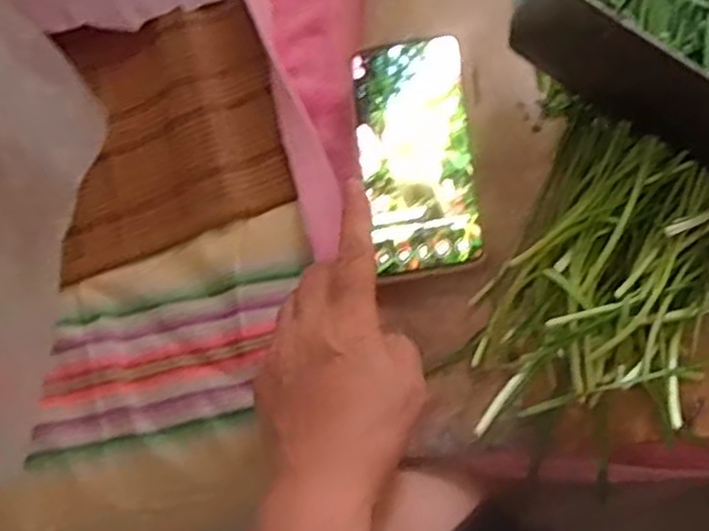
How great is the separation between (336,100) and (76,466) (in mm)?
266

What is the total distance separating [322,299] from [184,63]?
0.785 feet

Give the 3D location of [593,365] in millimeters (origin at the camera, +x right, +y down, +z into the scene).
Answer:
(128, 54, 385)

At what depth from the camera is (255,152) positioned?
521mm

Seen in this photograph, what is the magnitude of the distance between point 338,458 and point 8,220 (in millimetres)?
249

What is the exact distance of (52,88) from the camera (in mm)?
511

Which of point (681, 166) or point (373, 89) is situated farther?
point (373, 89)

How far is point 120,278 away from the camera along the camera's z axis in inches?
20.74

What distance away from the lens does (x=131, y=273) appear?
52.5 cm

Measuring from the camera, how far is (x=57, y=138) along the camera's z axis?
489 millimetres

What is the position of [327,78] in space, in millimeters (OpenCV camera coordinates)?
(-16, -131, 517)

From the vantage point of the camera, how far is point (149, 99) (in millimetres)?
555

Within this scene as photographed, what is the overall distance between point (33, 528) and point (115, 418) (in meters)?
0.074

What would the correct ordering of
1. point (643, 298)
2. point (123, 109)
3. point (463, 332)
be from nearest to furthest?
1. point (643, 298)
2. point (463, 332)
3. point (123, 109)

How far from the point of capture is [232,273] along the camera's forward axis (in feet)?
1.643

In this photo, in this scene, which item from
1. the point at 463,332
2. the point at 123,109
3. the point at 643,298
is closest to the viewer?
the point at 643,298

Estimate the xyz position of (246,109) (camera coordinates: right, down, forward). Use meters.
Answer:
(-0.069, -0.110, 0.534)

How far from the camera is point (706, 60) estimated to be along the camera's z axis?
1.259ft

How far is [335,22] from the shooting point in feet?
1.733

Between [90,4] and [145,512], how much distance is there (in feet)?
1.095

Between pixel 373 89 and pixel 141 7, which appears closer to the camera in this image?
pixel 373 89

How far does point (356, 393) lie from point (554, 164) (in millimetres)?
180
